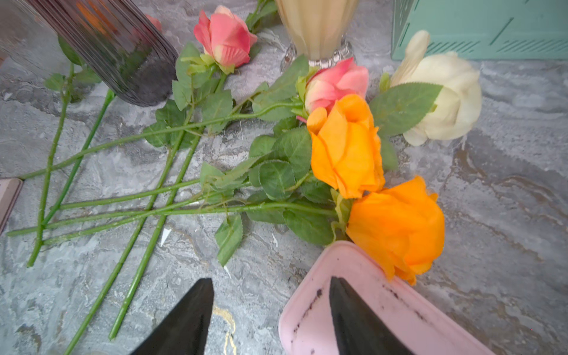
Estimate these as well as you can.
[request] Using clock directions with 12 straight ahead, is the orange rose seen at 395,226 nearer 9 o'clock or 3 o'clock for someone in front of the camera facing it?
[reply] 9 o'clock
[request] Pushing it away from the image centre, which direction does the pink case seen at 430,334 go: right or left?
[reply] right
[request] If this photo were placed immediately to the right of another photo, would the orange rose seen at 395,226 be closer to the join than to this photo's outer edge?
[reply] no
